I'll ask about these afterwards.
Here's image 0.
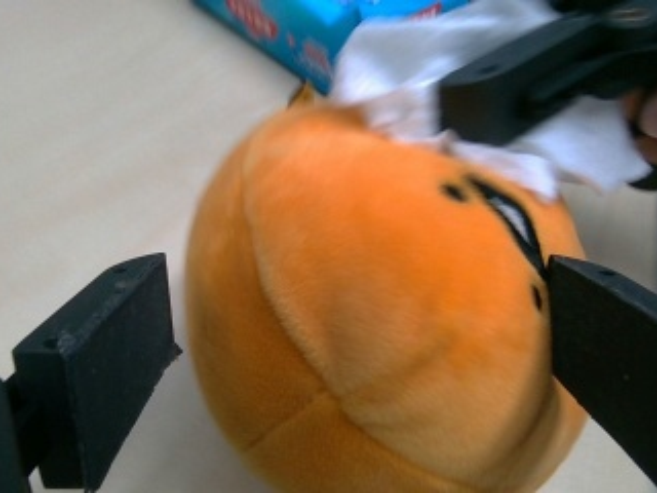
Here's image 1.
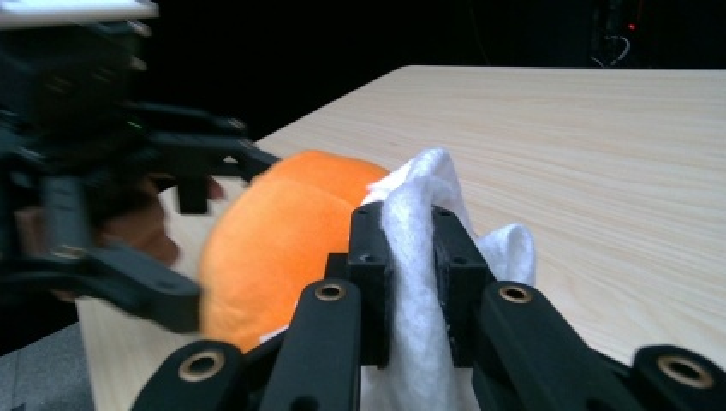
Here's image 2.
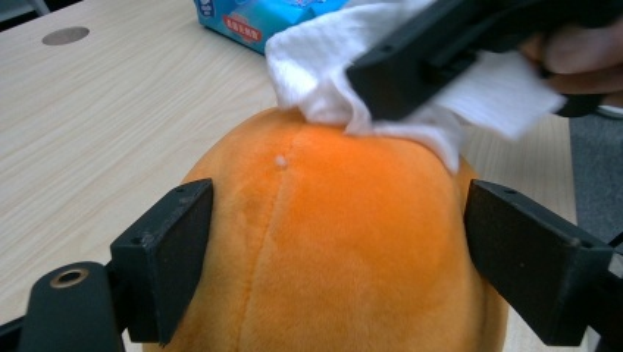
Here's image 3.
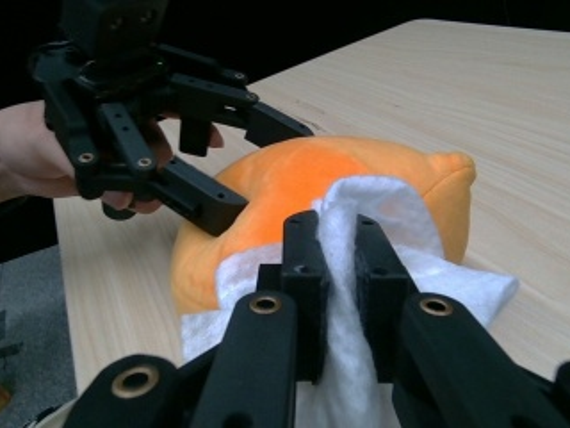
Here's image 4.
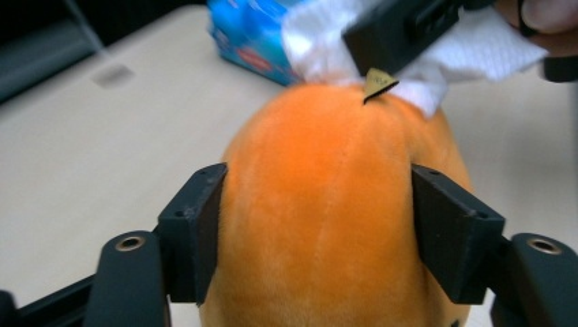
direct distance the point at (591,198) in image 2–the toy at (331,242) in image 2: 121 centimeters.
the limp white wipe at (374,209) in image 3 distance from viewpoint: 11 centimeters.
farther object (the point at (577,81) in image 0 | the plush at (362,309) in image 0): The point at (577,81) in image 0.
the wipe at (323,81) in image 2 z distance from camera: 9 centimeters.
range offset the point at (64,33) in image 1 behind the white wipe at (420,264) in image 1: 6 centimeters.
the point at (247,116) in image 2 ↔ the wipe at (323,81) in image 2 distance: 17 centimeters.
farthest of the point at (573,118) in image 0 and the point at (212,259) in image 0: The point at (573,118) in image 0.
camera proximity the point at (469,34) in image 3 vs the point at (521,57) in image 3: The point at (521,57) in image 3.
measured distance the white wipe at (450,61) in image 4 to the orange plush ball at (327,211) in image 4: 7 centimeters.
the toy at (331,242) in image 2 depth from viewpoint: 7 centimeters.
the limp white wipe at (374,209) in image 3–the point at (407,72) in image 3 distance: 41 centimeters.
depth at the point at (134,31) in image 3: 20 centimeters.
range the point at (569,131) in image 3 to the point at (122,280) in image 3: 36 centimeters.
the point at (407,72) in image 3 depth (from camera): 46 centimeters.
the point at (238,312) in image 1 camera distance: 11 centimeters.
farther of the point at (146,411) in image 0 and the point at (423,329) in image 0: The point at (146,411) in image 0.
